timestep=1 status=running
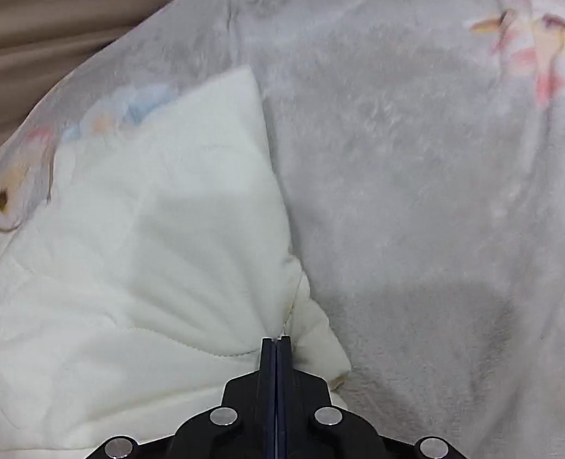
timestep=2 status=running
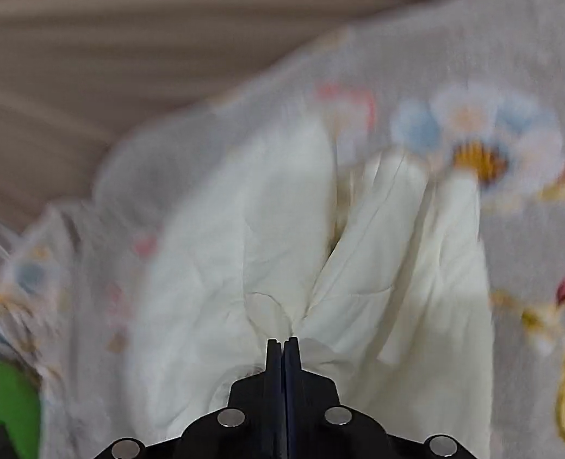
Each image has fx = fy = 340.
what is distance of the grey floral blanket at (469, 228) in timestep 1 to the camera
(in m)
0.132 m
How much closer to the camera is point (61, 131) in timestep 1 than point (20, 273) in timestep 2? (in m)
0.254 m
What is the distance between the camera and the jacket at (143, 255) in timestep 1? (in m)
0.156 m
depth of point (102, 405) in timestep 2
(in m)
0.382 m
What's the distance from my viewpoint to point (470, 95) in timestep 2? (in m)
0.286 m
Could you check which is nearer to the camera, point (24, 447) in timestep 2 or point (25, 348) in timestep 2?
point (24, 447) in timestep 2
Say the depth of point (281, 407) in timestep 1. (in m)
0.079 m
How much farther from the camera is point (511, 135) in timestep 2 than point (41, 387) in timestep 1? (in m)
0.118 m
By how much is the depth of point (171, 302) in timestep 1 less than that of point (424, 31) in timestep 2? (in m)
0.206 m
